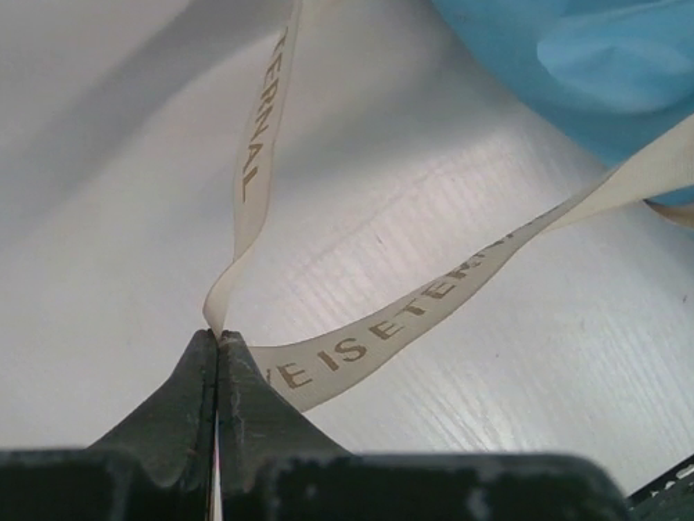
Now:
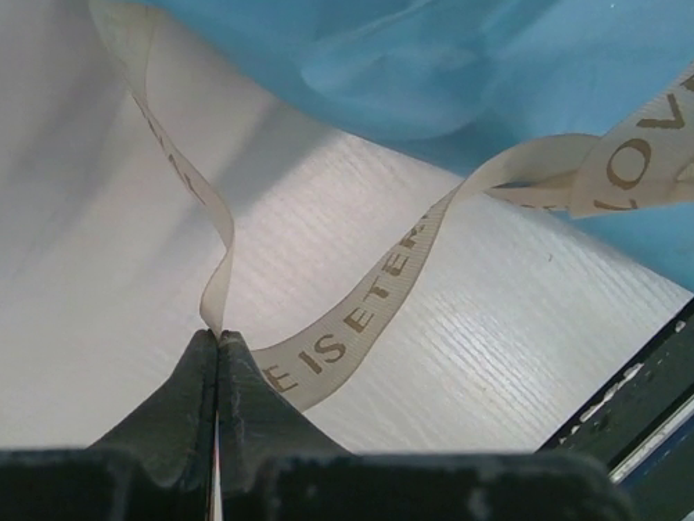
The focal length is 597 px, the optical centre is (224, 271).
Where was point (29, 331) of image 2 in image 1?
[192, 252]
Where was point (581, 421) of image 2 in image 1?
[677, 478]
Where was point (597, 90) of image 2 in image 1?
out of view
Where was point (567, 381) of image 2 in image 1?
[672, 431]
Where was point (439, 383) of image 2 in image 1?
[550, 400]
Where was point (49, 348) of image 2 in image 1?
[204, 273]
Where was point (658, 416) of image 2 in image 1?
out of view
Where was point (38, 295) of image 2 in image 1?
[210, 218]
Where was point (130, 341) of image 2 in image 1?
[279, 284]
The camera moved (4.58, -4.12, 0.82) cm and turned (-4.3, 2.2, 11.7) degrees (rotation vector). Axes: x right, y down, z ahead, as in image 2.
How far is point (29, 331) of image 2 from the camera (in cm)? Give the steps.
In image 1: (192, 252)
Lens distortion: small
With the camera's turn undone = (192, 252) rotated by (4.3, -2.2, -11.7) degrees = (161, 216)
Shift in x = 161 - 29 = 132 px
Pixels from centre = 161 - 224 = -63 px
Depth = (focal length * move right - pixels from centre * move ahead) / shift = (597 * 4.58 - (-63) * 0.82) / 132 = (2734.26 - (-51.66)) / 132 = 2785.92 / 132 = 21.1 cm
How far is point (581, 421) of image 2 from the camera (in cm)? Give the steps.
In image 1: (677, 478)
Lens distortion: small
With the camera's turn undone = (677, 478) rotated by (4.3, -2.2, -11.7) degrees = (661, 336)
Shift in y = 336 - 421 = -85 px
Pixels from centre = 336 - 271 = 65 px
Depth = (focal length * move down - pixels from centre * move ahead) / shift = (597 * (-4.12) - 65 * 0.82) / (-85) = (-2459.64 - 53.3) / (-85) = -2512.94 / (-85) = 29.6 cm
